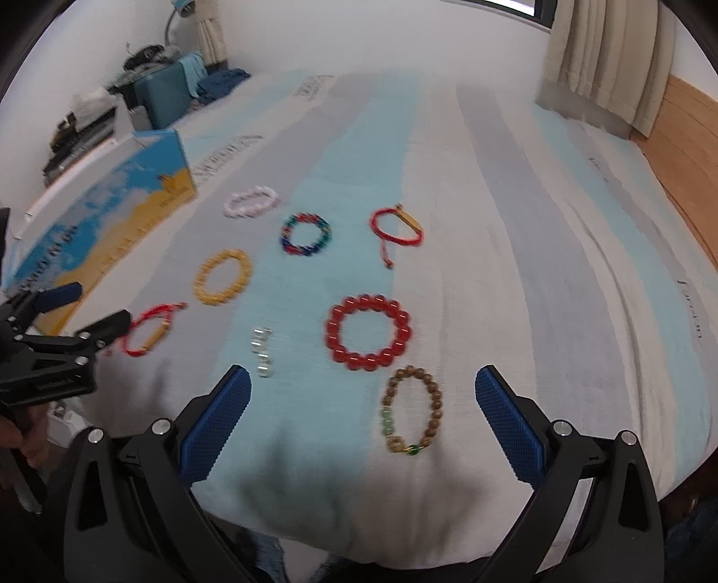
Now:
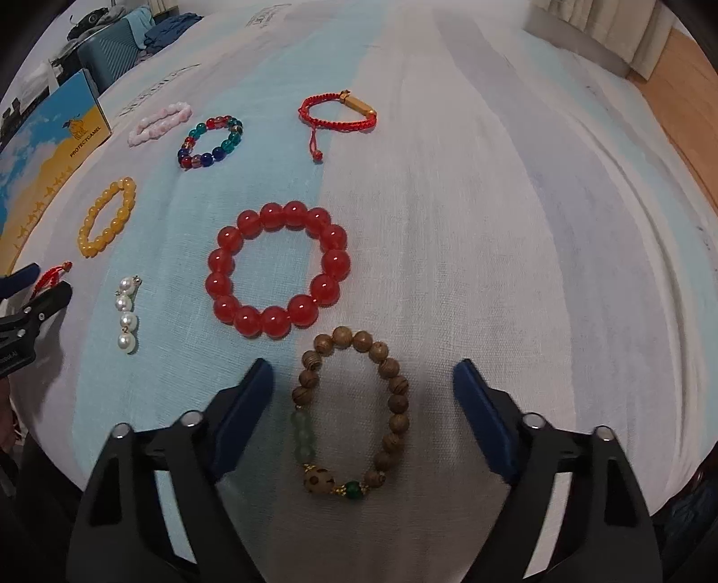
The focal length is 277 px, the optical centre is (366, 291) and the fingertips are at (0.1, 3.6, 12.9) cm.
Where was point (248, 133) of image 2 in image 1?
[335, 234]
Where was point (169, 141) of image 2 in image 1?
[266, 223]
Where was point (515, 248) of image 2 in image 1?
[506, 326]
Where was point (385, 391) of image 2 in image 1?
[430, 398]
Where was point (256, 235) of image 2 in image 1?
[354, 312]
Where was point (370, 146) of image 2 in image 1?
[420, 256]
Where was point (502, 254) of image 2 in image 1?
[498, 329]
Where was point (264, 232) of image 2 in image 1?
[359, 311]
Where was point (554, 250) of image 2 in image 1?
[529, 326]
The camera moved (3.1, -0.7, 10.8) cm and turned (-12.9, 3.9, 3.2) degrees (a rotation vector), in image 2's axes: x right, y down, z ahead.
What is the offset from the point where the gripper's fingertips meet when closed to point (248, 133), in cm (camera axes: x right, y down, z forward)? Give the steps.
Match in image 1: (335, 234)
Lens distortion: too large to triangulate
Depth by eye ~ 17.5 cm
Right of the camera ~ -9.1 cm
Down from the camera ~ -12.3 cm
Offset = (right, down, depth) - fingertips = (-9.1, -12.3, 17.5) - (0.1, 3.6, 12.9) = (-9.2, -15.9, 4.6) cm
Would the fingertips close on that exact spot? no
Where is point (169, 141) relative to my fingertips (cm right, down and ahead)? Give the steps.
Match in image 1: (266, 223)
Lens distortion: too large to triangulate
Depth by eye ~ 17.7 cm
Right of the camera ~ -18.1 cm
Down from the camera ~ -13.8 cm
Offset = (right, down, depth) - fingertips = (-18.1, -13.8, 17.7) - (0.1, 3.6, 12.9) = (-18.2, -17.4, 4.8) cm
Would the fingertips close on that exact spot? no
